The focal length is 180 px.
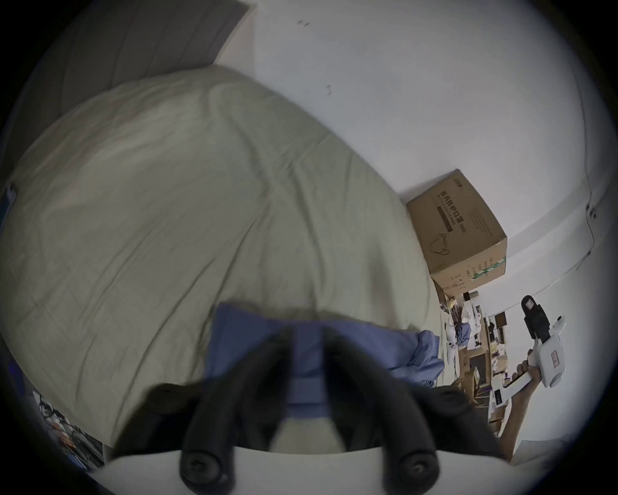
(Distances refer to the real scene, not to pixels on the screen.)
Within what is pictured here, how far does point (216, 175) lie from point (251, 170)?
0.075 m

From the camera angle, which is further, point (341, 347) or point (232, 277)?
point (232, 277)

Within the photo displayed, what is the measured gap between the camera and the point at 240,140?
1.104 ft

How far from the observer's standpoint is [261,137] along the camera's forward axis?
1.284ft

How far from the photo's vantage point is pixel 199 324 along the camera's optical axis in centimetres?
16.1

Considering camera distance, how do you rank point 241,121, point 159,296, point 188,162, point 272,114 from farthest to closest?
point 272,114, point 241,121, point 188,162, point 159,296

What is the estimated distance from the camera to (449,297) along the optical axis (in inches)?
42.36

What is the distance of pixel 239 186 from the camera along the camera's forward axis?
280 millimetres

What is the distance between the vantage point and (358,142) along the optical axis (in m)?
0.910

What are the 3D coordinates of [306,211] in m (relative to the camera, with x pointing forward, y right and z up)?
(0.363, -0.006, 0.073)

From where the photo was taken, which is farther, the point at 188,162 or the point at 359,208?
the point at 359,208

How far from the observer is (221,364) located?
0.144 meters

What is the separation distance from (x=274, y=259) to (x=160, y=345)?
187 mm

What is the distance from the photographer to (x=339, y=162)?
0.635 metres

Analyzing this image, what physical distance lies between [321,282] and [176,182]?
0.912 feet

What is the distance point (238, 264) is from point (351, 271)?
0.237 m

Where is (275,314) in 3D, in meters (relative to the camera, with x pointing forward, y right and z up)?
(0.226, -0.044, -0.086)

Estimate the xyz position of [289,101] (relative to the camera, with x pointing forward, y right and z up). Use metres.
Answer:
(0.707, -0.097, 0.718)

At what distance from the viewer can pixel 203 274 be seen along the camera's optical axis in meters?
0.187

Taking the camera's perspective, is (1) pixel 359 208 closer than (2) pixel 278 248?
No

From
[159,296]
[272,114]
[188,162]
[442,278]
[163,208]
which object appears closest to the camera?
[159,296]

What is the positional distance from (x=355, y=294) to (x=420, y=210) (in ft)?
3.478

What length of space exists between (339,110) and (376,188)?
463mm
